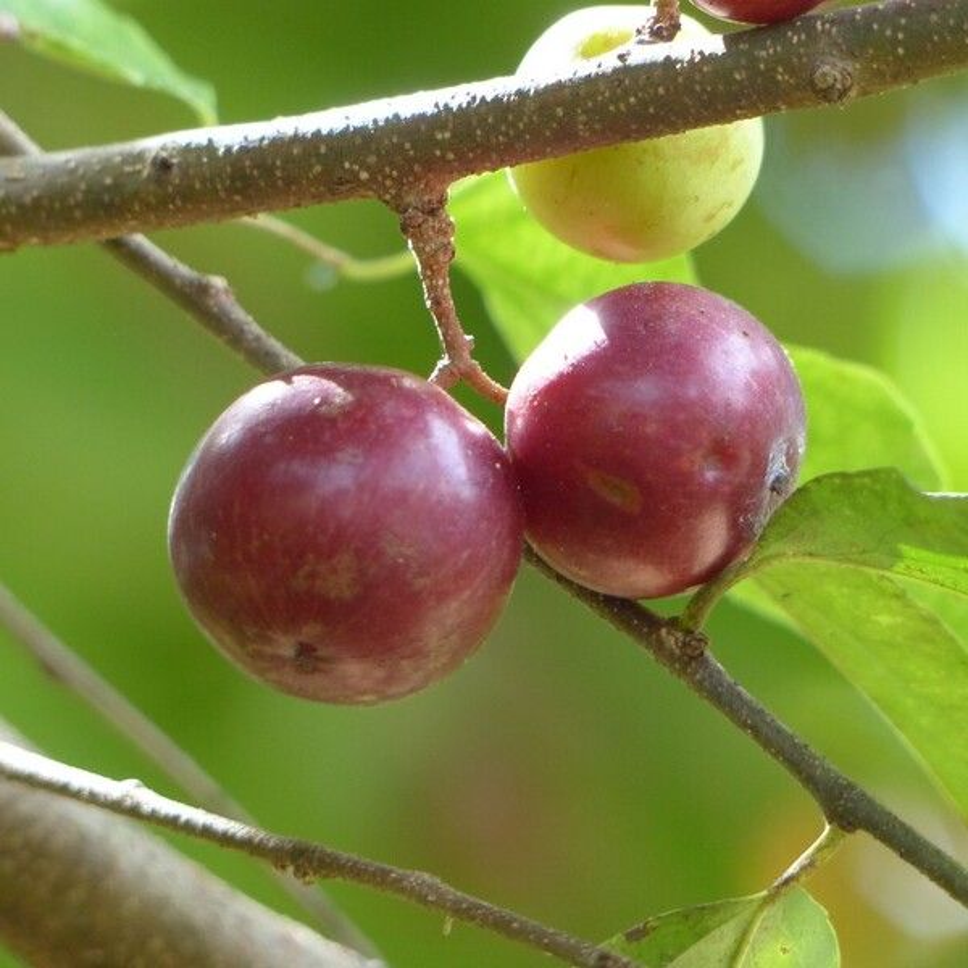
Q: Camera-to-round fruit at (x=346, y=533) range?
A: 14.7cm
Q: What's the depth to the brown branch at (x=763, y=731)?
A: 15.6cm
Q: Say the depth of the surface at (x=128, y=794).
A: 15.4cm
Q: Find the distance between the brown branch at (x=763, y=731) and the surface at (x=200, y=504).
A: 3.8cm
Q: Find the depth of the fruit stem at (x=439, y=294).
A: 16.1cm
Q: does the surface at (x=200, y=504) exceed 20cm in distance from the camera
A: no
Q: How far is the surface at (x=812, y=91) from where the picture was taken?
A: 14.4cm
